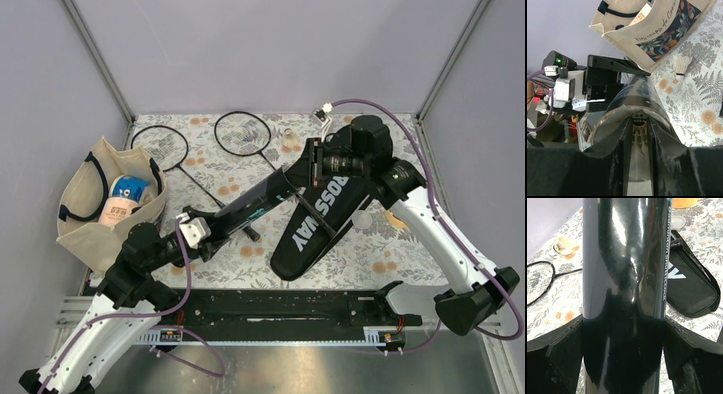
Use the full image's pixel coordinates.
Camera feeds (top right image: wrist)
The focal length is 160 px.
Which way is the lone shuttlecock near [683, 65] from the gripper, left or right?
Right.
Approach-axis distance from fingertips to the lone shuttlecock near [683, 65], please.
33.6 cm.
